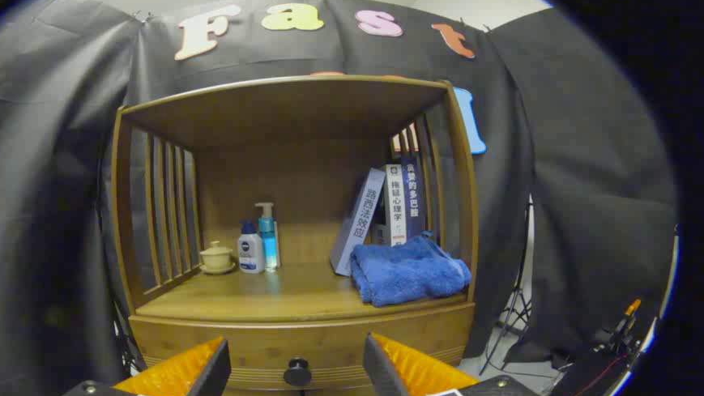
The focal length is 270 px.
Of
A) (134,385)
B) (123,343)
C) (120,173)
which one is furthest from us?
(123,343)

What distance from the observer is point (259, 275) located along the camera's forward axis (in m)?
0.533

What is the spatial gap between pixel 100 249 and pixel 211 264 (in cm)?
40.6

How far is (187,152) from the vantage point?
23.08 inches

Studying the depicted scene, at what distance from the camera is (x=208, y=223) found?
626 mm

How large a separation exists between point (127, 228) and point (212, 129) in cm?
29.5

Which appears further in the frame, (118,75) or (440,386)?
(118,75)

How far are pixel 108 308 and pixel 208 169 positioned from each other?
1.876ft

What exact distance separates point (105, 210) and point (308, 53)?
0.861 metres

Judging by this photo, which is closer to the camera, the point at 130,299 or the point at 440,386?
the point at 440,386

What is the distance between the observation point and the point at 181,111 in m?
0.367

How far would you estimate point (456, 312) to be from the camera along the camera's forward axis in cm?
34.2

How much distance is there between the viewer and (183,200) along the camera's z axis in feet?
1.728

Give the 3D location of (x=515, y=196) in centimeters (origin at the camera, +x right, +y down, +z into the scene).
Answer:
(64.9, -4.0, 90.2)

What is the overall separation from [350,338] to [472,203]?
283 mm

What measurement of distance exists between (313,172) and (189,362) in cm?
63.2

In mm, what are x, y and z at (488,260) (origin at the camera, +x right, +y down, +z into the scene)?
(519, 234, 873)

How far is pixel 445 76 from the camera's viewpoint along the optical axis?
0.876 m

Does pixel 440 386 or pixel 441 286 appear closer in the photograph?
pixel 440 386

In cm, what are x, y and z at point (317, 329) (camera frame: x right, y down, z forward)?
(-3.9, 19.3, 30.1)

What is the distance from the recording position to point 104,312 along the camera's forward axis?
0.434 metres

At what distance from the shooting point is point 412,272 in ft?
1.157

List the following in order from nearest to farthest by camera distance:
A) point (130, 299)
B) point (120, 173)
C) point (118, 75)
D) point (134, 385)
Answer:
point (134, 385) → point (130, 299) → point (120, 173) → point (118, 75)
